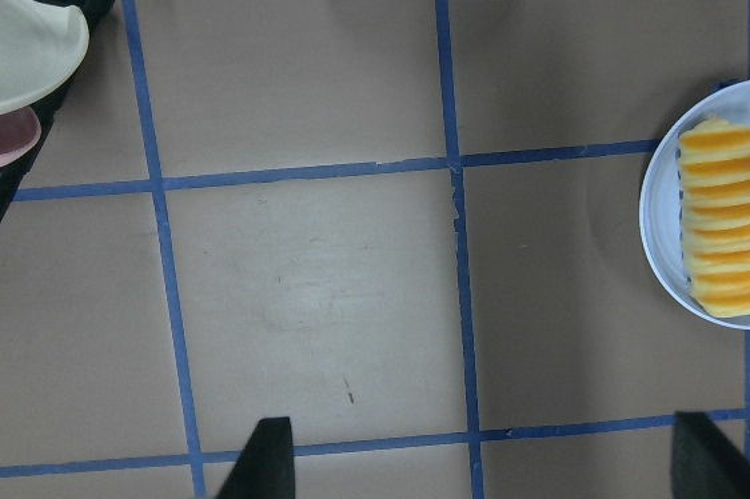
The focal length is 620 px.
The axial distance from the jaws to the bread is 307 mm.
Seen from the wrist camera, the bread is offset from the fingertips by 209 mm right.
